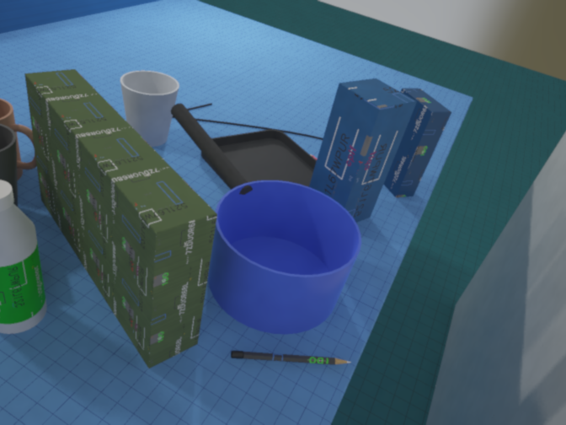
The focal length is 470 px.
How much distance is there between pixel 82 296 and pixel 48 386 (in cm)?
11.0

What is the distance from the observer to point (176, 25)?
1289 millimetres

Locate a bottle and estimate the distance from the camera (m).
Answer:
(5, 260), 0.403 m

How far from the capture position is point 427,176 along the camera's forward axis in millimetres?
892

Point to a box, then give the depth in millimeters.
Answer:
(416,143), 750 millimeters

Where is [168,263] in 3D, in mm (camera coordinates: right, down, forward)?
(-94, 42, 386)

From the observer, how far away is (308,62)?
4.146 ft

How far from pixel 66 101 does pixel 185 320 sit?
25.8 cm

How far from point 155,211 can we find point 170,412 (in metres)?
0.19

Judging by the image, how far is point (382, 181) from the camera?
27.62 inches

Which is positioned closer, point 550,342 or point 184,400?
point 184,400

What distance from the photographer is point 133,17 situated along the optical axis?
1.27 m

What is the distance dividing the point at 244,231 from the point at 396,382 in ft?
3.08

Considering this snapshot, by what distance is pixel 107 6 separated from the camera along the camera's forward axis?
49.65 inches

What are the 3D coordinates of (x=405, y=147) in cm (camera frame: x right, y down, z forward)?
(20.1, -10.7, 77.4)

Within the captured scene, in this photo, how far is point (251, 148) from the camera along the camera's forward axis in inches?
32.89

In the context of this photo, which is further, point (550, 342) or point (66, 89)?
point (550, 342)

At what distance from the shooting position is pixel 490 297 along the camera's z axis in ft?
4.01

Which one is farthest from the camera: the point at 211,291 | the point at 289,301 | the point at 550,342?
the point at 550,342
